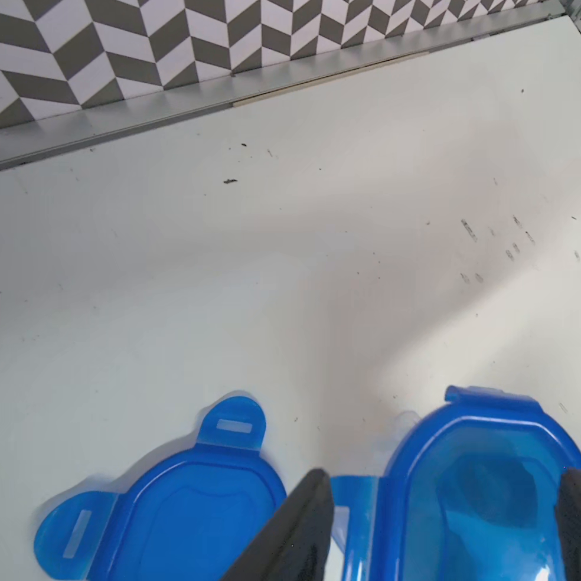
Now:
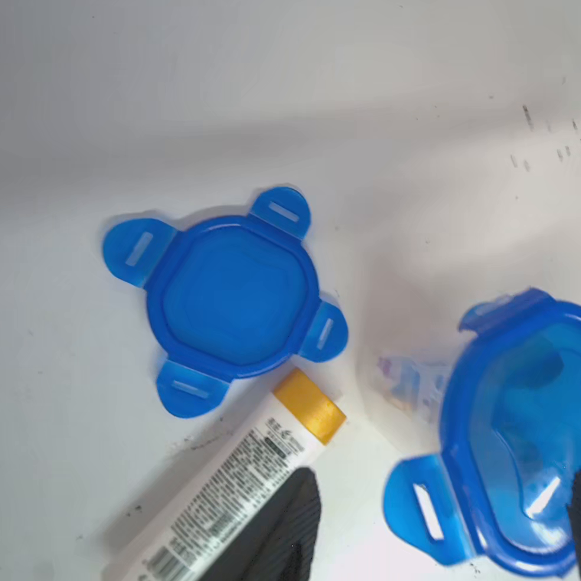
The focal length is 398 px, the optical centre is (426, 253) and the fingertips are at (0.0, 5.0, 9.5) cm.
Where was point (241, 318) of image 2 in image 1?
[205, 569]
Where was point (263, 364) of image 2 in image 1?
out of view
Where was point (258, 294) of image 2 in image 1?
[220, 531]
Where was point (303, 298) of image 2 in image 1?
[271, 514]
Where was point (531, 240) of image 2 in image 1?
[503, 352]
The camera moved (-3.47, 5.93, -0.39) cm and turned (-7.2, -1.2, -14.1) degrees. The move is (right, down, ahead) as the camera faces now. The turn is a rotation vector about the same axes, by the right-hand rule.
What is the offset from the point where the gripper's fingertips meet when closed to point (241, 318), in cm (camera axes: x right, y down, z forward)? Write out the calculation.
Match in image 1: (205, 569)
Lens distortion: small, but non-square pixels can throw off triangulation
Estimated depth: about 22.8 cm
Right of the camera: about -10.7 cm
Down from the camera: about 3.5 cm
Offset = (right, down, depth) - fingertips = (-10.7, 3.5, 22.8) - (0.0, 5.0, 9.5) = (-10.7, -1.5, 13.3) cm
Between the fingers? no
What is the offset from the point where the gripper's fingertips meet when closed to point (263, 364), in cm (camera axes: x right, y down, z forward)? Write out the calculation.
Match in image 1: out of view, so can't triangulate
Estimated depth: about 22.8 cm
Right of the camera: about -9.4 cm
Down from the camera: about 6.0 cm
Offset = (right, down, depth) - fingertips = (-9.4, 6.0, 22.8) - (0.0, 5.0, 9.5) = (-9.4, 1.0, 13.3) cm
Between the fingers? no
